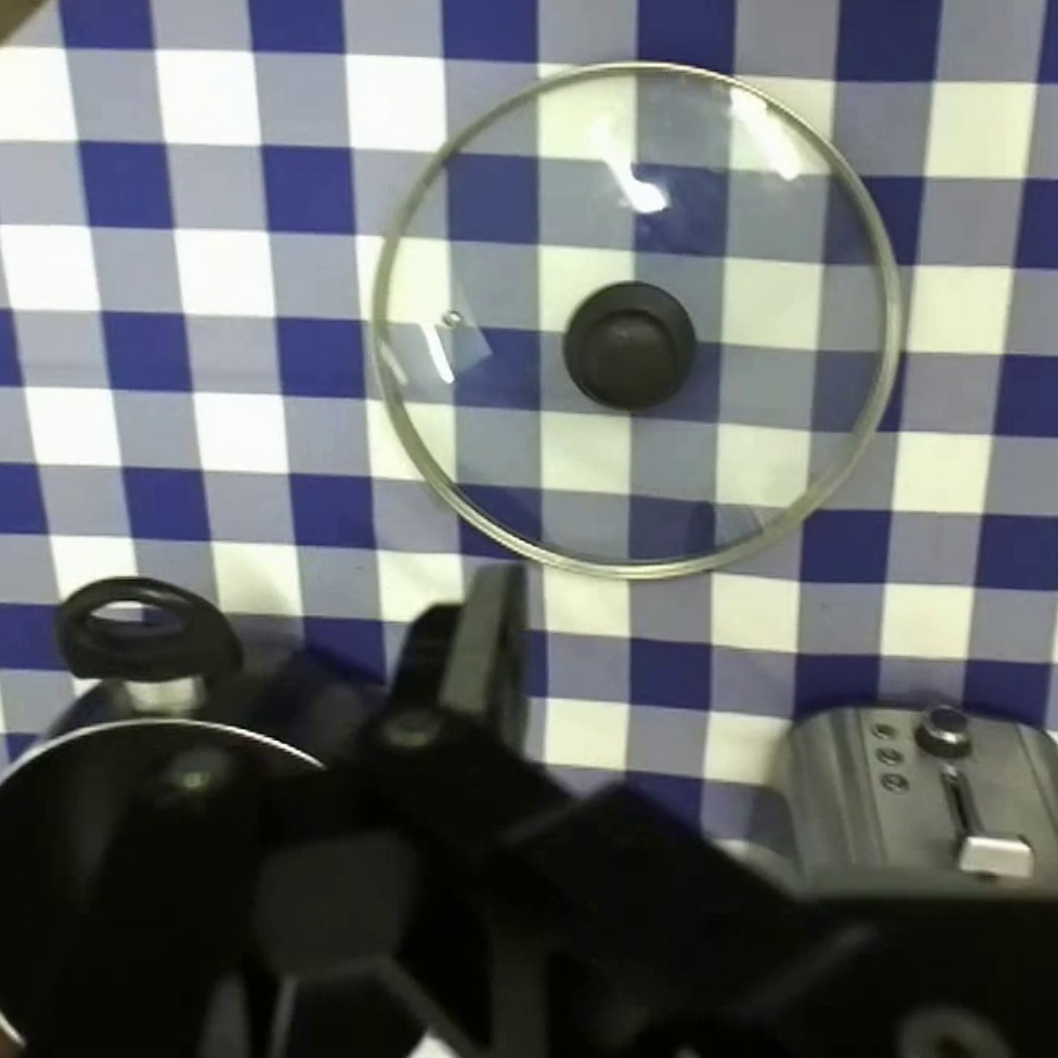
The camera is 56.2 centimeters above the tabletop.
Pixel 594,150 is 0.0 centimeters above the tabletop.
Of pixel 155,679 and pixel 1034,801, pixel 155,679 is higher.
